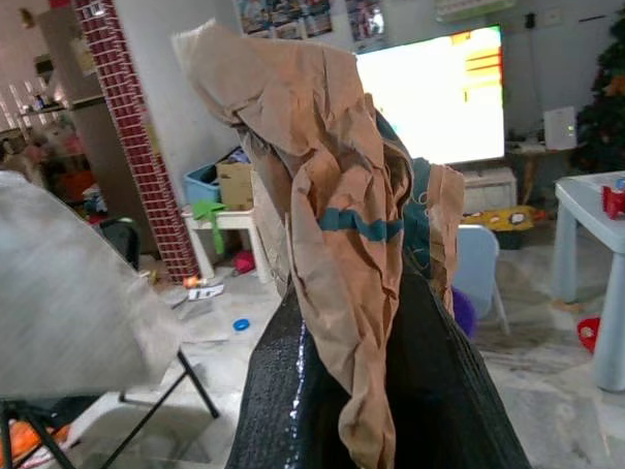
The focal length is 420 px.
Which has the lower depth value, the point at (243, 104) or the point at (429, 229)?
The point at (243, 104).
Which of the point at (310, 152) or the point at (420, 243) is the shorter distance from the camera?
The point at (310, 152).
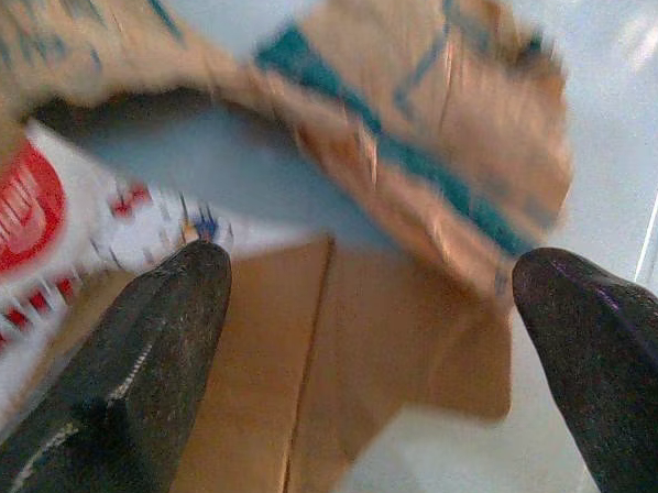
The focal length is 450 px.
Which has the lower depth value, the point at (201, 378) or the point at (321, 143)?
The point at (201, 378).
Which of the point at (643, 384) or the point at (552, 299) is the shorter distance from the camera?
The point at (643, 384).
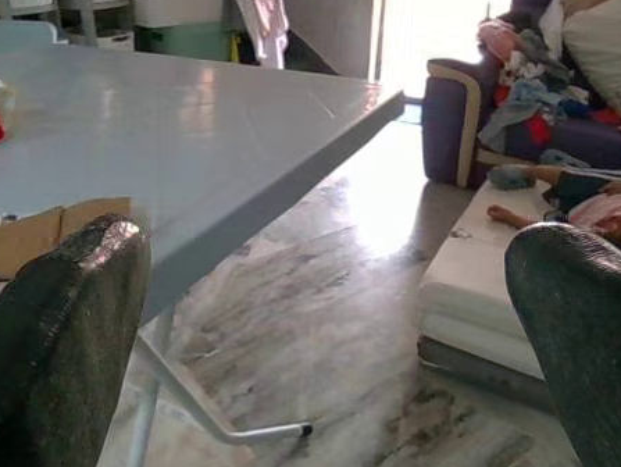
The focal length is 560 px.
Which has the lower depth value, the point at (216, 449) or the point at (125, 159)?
The point at (125, 159).
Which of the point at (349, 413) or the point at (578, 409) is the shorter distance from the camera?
The point at (578, 409).
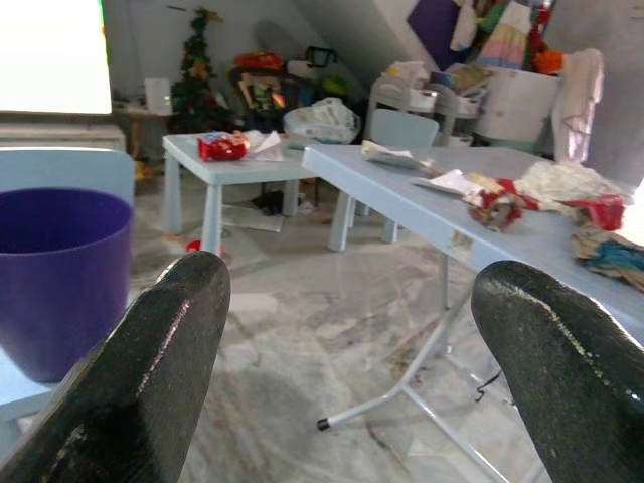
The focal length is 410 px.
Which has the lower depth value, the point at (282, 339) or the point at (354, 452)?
The point at (354, 452).
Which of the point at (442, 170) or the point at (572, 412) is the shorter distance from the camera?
The point at (572, 412).
